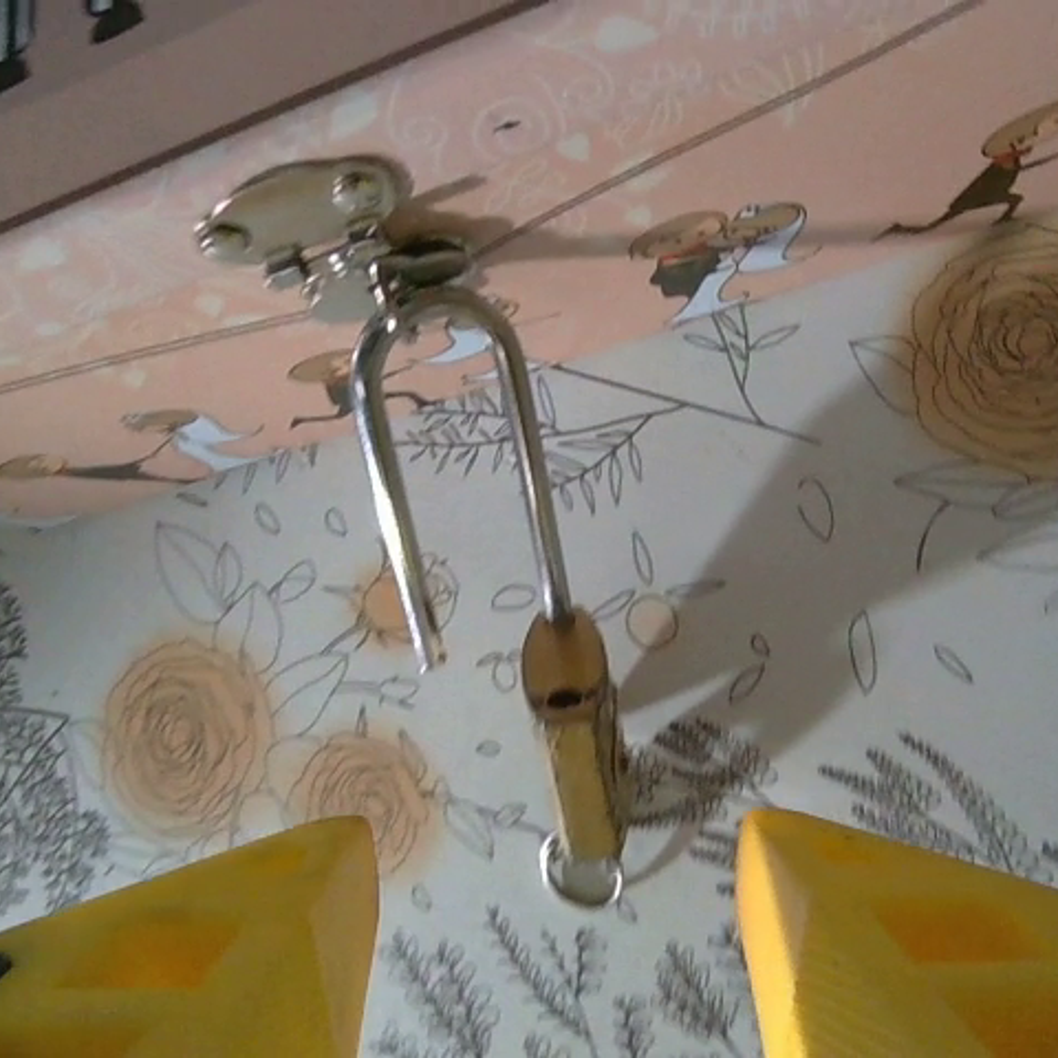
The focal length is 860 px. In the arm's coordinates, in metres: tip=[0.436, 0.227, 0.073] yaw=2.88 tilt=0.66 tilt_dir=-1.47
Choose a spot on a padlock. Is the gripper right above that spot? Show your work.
Padlock: pixel (571, 706)
Spot straight below the gripper: (610, 815)
Offset right in the image ≈ -0.003 m
Offset up in the image ≈ 0.016 m
Image right, in the arm's axes = (cos(yaw), sin(yaw)) = (cos(2.88), sin(2.88)) = (-0.966, 0.259)
Image up, in the arm's axes = (-sin(yaw), cos(yaw)) = (-0.259, -0.966)
Move = offset right × image right + offset up × image up = -0.003 × (-0.966, 0.259) + 0.016 × (-0.259, -0.966) = (-0.001, -0.016) m
Target = tip + move = (0.436, 0.227) + (-0.001, -0.016) = (0.435, 0.211) m
Length of the move = √((-0.001)² + (-0.016)²) = 0.016 m
Lined up (within 0.02 m)? 0.016 < 0.02, so yes
